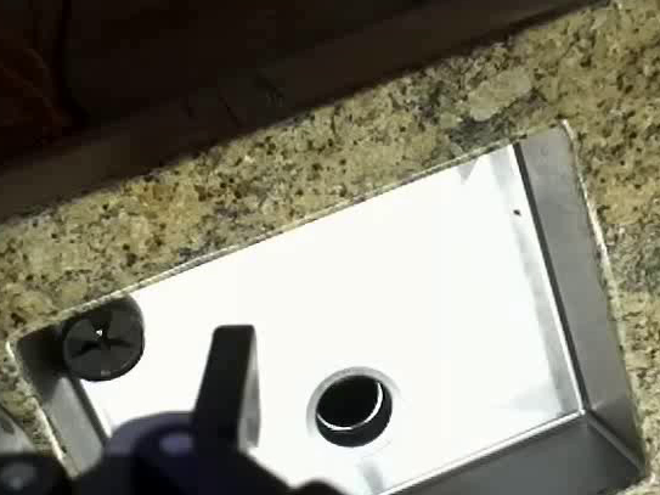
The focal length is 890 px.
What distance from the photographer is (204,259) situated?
2.467ft

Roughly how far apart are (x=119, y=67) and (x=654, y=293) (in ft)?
3.167

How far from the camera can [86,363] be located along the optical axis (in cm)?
89.2

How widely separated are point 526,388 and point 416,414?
0.134 meters

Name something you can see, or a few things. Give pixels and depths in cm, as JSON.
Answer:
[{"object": "sink", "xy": [529, 491], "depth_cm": 95.5}]

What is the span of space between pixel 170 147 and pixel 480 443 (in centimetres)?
52.0

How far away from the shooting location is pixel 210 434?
0.389 feet

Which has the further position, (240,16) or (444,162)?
(240,16)

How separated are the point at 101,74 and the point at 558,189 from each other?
88.1 centimetres

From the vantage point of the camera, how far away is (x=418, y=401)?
1.019m

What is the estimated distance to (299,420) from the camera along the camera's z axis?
999mm

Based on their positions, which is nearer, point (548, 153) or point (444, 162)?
point (444, 162)

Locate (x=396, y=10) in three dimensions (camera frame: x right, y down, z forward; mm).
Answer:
(114, -403, 1530)

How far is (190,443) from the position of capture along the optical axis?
0.377 feet

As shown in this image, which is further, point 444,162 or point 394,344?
point 394,344

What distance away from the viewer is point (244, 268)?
93.3 centimetres

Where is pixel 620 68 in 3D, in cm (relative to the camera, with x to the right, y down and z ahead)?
(25.3, -15.5, 77.7)

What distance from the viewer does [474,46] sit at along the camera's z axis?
2.464 feet
